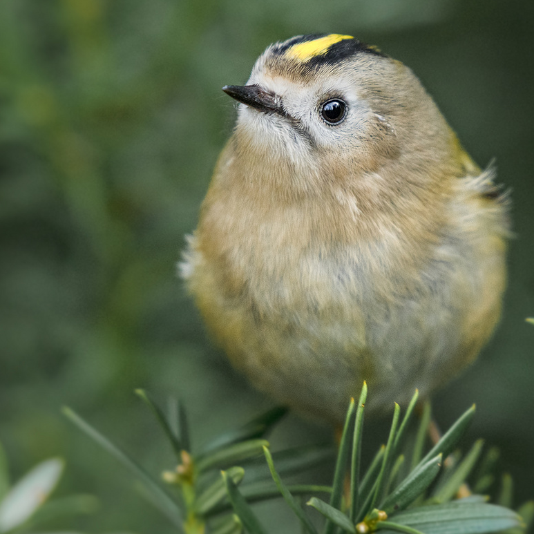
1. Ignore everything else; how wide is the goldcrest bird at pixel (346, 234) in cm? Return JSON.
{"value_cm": 5.1}
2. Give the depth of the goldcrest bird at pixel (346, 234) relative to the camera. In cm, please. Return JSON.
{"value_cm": 22.6}
